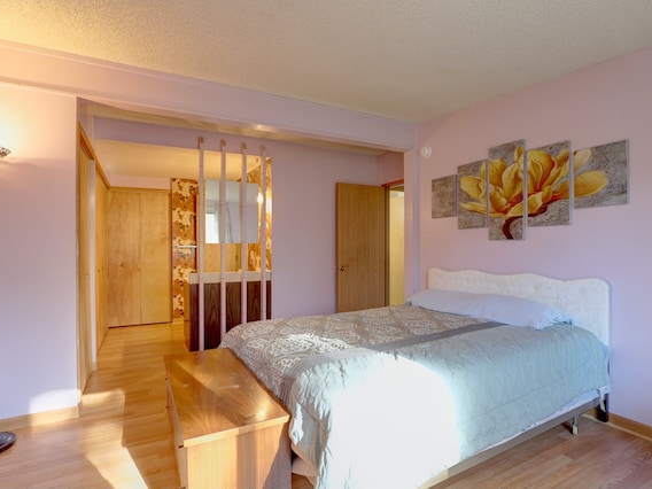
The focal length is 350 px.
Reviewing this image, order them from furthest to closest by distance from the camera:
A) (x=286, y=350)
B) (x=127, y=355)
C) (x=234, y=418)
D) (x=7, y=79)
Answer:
(x=127, y=355) > (x=7, y=79) > (x=286, y=350) > (x=234, y=418)

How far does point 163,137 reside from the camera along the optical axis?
12.4 feet

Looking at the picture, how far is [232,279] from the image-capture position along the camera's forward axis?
3.97 metres

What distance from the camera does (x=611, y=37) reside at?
7.51ft

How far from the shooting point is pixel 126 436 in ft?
7.22

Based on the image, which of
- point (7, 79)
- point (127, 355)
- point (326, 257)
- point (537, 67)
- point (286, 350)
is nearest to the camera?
point (286, 350)

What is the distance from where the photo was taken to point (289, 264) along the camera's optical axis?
4411mm

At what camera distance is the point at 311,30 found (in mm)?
2180

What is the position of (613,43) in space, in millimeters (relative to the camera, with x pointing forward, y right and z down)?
(2355, 1861, -1308)

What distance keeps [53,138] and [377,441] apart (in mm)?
2831

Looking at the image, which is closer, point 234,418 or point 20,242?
point 234,418

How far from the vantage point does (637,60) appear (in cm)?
244

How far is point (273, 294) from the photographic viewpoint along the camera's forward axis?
4.28 meters

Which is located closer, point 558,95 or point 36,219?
point 36,219

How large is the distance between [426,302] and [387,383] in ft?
5.92

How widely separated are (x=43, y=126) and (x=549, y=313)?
3.79m

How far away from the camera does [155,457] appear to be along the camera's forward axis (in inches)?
77.8

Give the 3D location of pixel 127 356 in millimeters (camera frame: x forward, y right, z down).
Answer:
(3836, -2220, 1252)

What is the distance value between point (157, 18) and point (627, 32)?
286cm

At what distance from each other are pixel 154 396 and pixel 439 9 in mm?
3361

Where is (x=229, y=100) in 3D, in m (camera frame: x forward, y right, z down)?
(2.98, -0.84, -1.24)

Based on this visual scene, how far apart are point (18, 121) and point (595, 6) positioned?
3636 mm

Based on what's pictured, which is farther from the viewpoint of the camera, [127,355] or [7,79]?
[127,355]
